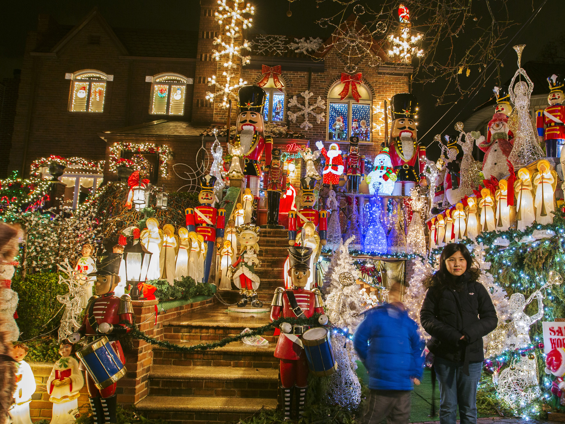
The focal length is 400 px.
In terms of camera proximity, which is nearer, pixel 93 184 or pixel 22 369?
pixel 22 369

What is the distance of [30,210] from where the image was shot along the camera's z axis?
9.91 metres

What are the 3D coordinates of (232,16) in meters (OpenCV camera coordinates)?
(-1.75, -7.34, 15.70)

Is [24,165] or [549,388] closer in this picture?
[549,388]

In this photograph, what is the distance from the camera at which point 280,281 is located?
9135mm

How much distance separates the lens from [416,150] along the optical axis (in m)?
10.6

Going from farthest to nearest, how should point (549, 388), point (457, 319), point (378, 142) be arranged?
point (378, 142)
point (549, 388)
point (457, 319)

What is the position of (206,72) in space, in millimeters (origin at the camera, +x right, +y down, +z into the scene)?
(-2765, -5310, 16038)

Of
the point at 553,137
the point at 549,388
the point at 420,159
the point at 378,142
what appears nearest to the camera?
the point at 549,388

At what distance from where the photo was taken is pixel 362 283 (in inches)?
257

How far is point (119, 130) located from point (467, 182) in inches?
488

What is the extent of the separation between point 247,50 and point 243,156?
753cm

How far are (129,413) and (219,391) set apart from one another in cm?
96

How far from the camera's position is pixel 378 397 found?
10.3 feet

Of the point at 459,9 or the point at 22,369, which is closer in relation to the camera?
the point at 459,9

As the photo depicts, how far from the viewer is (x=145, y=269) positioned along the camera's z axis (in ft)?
20.5

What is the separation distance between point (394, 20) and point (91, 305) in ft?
13.6

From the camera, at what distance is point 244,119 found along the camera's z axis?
975 cm

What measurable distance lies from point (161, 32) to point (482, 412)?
19283mm

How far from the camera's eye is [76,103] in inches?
685

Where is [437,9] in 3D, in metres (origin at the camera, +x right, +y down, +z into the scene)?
(1.29, -1.67, 3.18)

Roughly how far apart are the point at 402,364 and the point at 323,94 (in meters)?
13.6

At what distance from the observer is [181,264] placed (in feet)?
30.5
